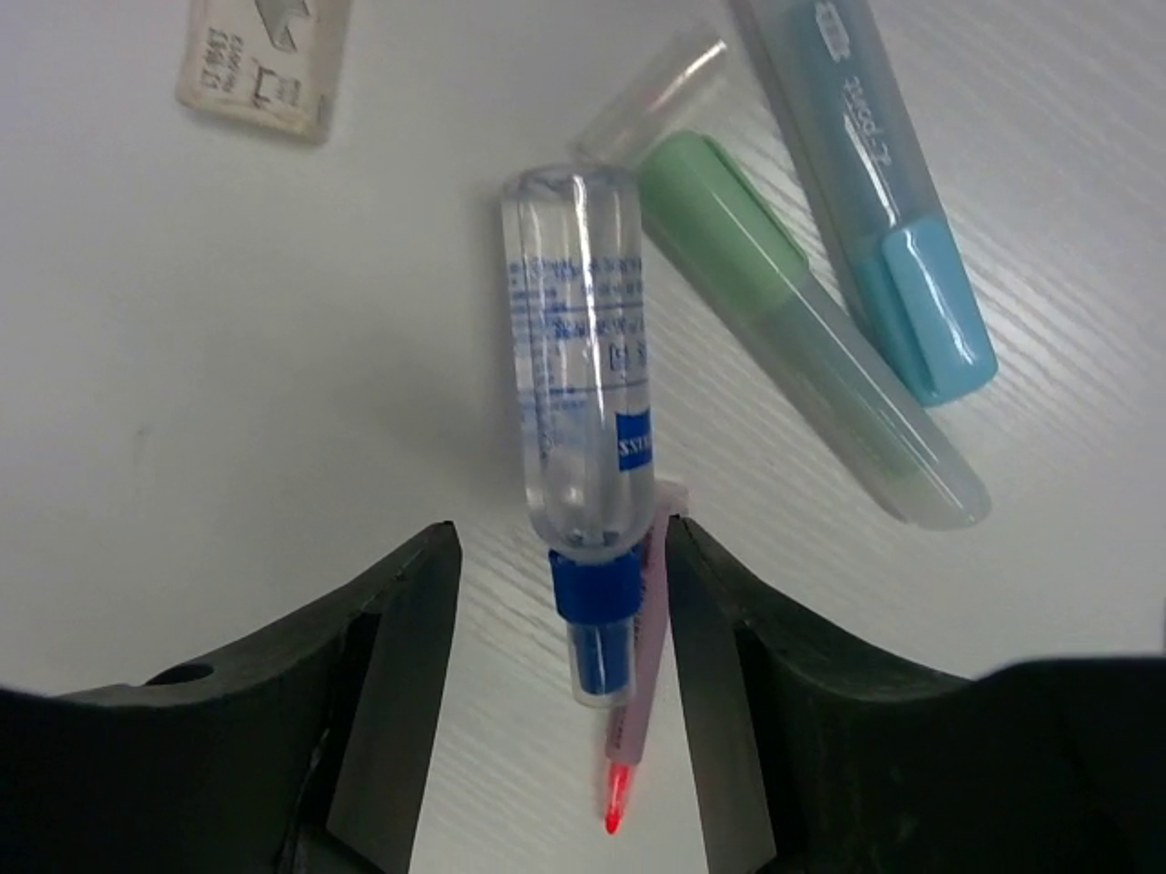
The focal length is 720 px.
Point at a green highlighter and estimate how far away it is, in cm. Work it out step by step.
Position in the image: (705, 217)
Edges: (636, 80), (989, 497)
Span in the image = √((989 - 636)² + (497 - 80)²) = 546 px
Actual span ≈ 13.2 cm
Depth = focal length × actual span / span in the image = 720 × 13.2 / 546 = 17.4 cm
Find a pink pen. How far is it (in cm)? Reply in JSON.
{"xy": [629, 720], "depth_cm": 20.2}
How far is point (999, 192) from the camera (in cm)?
17.6
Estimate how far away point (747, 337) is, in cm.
18.4
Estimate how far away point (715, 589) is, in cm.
10.2
